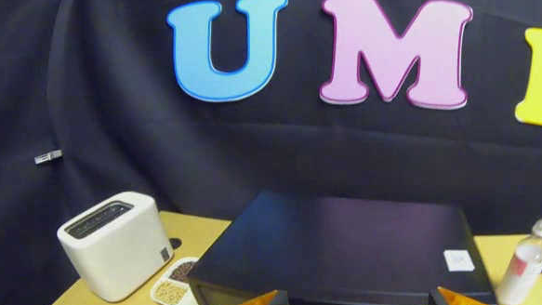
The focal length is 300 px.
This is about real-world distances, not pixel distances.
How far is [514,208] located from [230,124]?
0.880 meters

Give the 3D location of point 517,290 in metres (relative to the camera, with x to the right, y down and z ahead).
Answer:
(0.373, 0.253, 0.314)

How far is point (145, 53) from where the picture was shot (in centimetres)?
82.1

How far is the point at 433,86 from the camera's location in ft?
2.157

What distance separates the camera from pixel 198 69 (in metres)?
0.805

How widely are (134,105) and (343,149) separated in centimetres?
61.6

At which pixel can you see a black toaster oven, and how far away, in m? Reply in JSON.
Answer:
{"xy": [337, 252], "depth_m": 0.323}

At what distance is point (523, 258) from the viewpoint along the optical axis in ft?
1.020

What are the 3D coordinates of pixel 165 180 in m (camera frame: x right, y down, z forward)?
(-0.329, 0.091, 0.902)

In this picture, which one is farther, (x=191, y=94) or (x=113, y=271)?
(x=191, y=94)

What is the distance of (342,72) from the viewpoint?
2.333ft

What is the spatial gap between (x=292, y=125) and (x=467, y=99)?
1.504ft

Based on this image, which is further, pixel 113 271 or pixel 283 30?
pixel 283 30

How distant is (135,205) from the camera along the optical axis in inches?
21.05

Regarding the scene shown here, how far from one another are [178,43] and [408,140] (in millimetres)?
704

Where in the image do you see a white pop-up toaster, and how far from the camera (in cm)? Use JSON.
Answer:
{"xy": [117, 243], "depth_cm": 47.7}

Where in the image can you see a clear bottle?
[525,264]

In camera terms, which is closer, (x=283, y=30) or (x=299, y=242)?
(x=299, y=242)

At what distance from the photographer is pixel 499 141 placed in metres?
0.641

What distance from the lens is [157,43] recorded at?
0.818 metres
